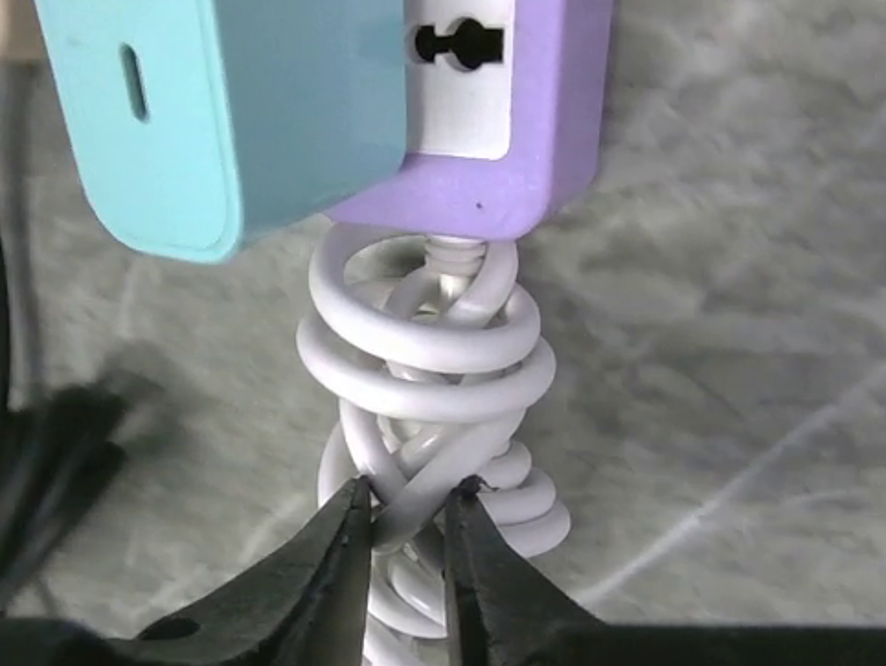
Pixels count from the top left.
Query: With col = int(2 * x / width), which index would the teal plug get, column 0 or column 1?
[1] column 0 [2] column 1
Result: [1] column 0
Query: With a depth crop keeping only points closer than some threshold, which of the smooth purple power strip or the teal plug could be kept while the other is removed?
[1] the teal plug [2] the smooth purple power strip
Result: [1] the teal plug
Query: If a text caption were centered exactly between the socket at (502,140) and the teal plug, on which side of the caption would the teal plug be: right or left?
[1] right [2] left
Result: [2] left
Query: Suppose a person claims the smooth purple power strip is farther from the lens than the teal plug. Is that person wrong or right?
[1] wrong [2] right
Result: [2] right
